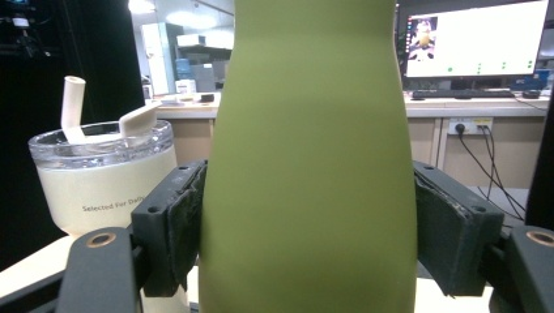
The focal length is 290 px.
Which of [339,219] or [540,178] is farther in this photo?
[540,178]

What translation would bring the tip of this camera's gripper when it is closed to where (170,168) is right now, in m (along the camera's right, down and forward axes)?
(-0.098, 0.004, 0.126)

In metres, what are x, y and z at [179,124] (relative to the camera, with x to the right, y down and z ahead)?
(-0.586, -0.194, 1.717)

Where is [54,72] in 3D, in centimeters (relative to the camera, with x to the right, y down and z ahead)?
(-94.1, -35.7, 119.3)

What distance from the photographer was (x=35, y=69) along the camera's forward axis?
1.130 metres

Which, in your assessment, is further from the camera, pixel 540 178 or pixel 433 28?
pixel 433 28

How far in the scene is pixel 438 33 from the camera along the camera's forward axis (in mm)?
1515

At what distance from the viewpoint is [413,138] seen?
140.0 centimetres

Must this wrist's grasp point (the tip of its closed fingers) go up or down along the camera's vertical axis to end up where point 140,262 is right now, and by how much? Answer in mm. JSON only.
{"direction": "down", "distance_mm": 18}

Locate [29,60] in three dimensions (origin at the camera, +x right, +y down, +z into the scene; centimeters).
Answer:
(-96.7, -37.6, 110.4)

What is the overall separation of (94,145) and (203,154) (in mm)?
1590

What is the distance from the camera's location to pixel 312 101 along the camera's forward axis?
2.47 inches

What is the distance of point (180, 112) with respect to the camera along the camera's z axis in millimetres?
1665

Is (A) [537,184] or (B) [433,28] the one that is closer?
(A) [537,184]

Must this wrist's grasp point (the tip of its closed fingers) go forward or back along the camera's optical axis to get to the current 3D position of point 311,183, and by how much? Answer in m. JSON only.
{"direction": "back", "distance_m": 0.049}

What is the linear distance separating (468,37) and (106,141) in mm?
1803

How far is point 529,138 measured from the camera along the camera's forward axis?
4.094 feet

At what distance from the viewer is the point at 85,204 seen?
197 millimetres

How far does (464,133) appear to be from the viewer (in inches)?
51.29

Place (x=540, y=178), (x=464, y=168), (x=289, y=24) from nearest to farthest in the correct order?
1. (x=289, y=24)
2. (x=540, y=178)
3. (x=464, y=168)

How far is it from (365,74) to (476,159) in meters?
1.565

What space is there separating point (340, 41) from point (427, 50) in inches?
70.86

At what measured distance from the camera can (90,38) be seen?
1.272 m

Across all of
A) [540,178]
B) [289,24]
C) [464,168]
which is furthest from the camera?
[464,168]

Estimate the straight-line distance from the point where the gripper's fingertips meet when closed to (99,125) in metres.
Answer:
0.231

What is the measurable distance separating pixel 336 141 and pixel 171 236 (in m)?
0.045

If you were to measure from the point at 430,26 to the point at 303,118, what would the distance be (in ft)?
5.945
